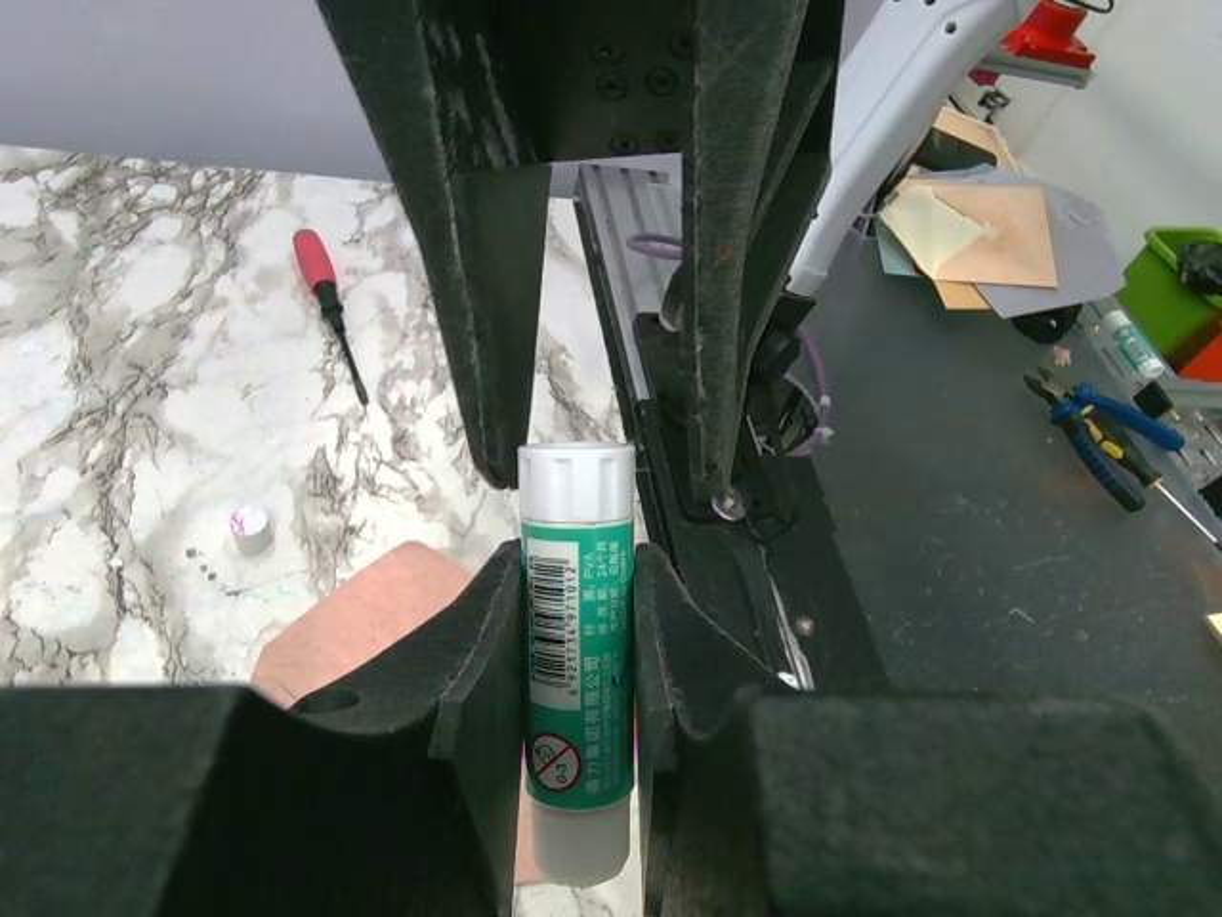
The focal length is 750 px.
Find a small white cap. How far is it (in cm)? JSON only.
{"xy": [575, 482], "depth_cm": 11.9}
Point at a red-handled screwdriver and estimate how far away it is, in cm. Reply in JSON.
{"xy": [312, 253], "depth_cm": 55.8}
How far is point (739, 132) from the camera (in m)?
0.105
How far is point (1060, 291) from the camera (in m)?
0.716
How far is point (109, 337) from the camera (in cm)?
49.5
